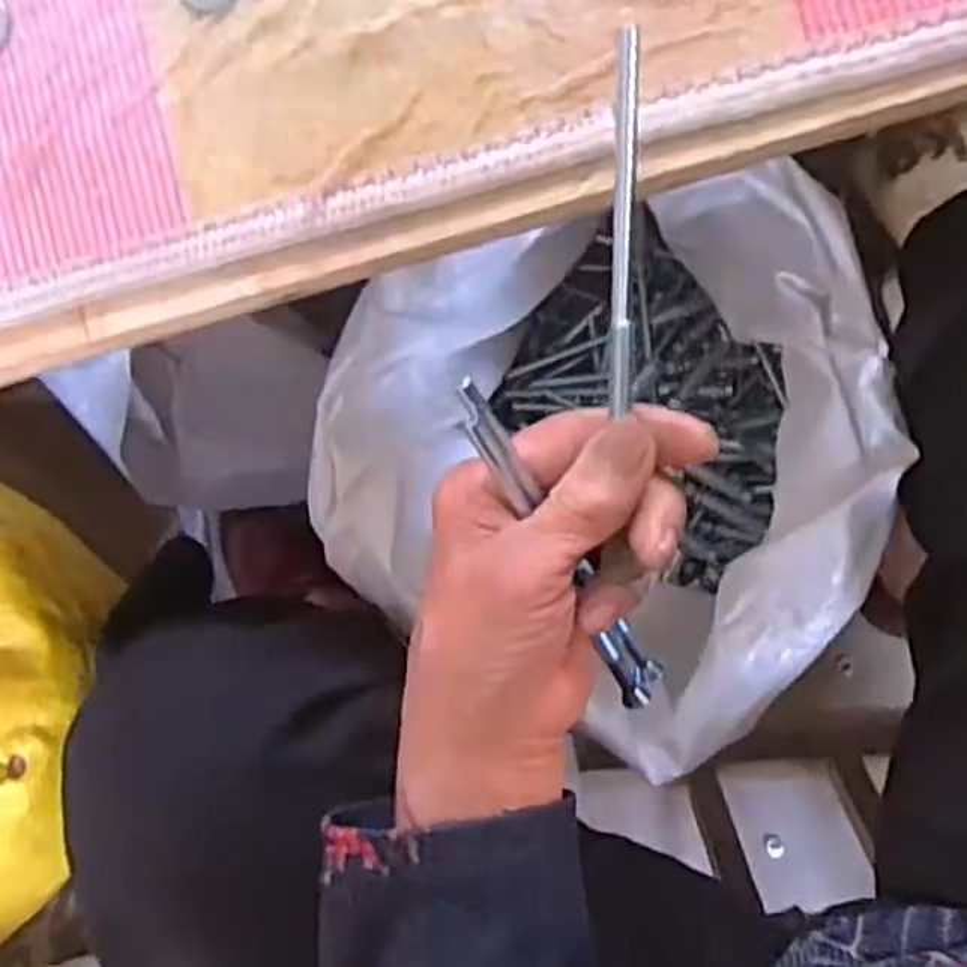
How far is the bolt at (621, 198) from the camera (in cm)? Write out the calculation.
Edge pixels: (628, 27), (618, 417)
Actual size: about 11.1 cm
Size in the image = sqrt((628 - 618)^2 + (417 - 27)^2) = 390 px
Focal length: about 1000 px
Distance = focal length * actual size / size in the image = 1000 * 11.1 / 390 = 28.5 cm
